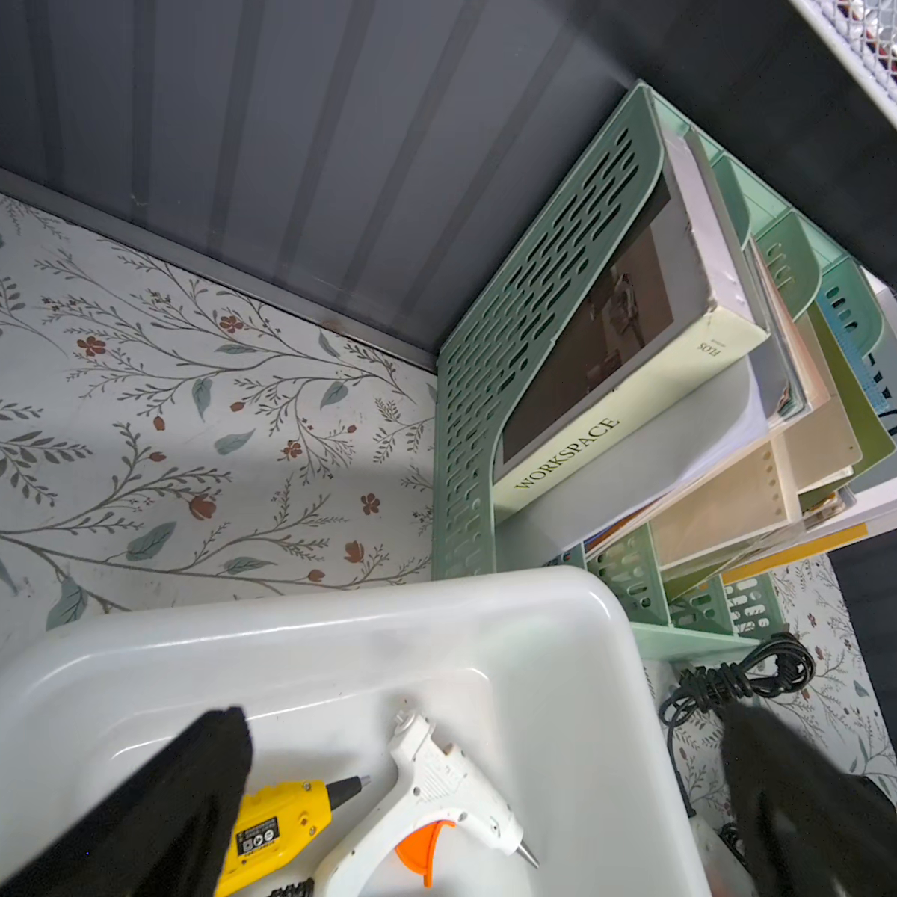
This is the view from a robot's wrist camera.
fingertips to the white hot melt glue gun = Left 23 mm / down 231 mm / forward 125 mm
